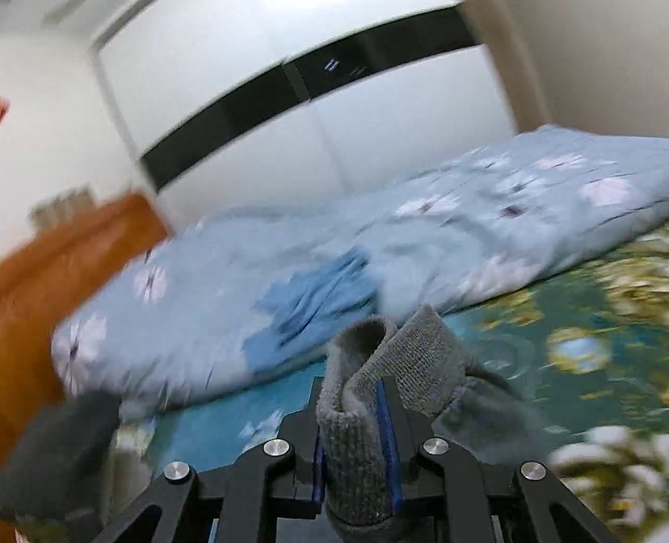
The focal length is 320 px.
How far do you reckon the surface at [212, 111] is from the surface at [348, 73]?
2.5 ft

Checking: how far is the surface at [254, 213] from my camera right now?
5.0 ft

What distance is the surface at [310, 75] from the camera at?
4.9 ft

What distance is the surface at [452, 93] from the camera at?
4.8 ft

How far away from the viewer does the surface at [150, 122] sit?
5.2 ft

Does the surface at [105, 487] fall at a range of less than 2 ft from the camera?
yes

